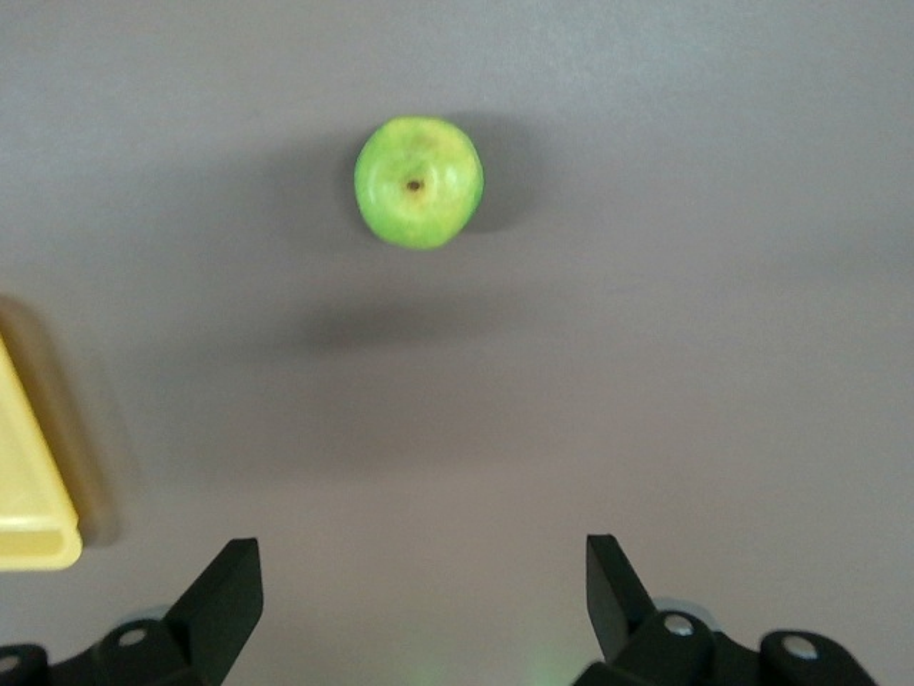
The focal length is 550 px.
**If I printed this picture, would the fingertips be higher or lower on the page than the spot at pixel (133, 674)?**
In the picture, the fingertips appear higher than the spot at pixel (133, 674).

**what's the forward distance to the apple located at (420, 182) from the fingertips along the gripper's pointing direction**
177 millimeters.

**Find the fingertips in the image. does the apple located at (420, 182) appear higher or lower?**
In the image, the apple located at (420, 182) appears higher than the fingertips.

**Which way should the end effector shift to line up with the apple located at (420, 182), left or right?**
That's left.

